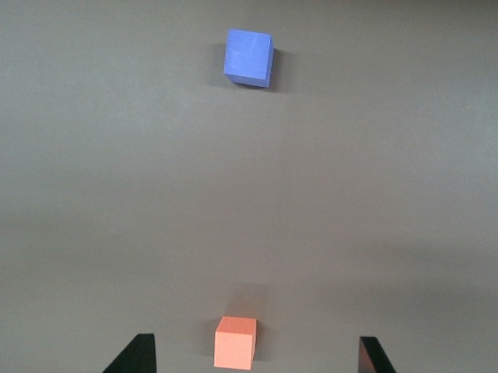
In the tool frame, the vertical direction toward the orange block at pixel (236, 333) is down.
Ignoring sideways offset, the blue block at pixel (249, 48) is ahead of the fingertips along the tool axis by 13.7 inches.
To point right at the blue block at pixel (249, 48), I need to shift 1.3 inches to the left and 10.0 inches up.
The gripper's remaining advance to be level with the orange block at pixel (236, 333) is 14.8 inches.
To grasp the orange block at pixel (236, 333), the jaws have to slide left.
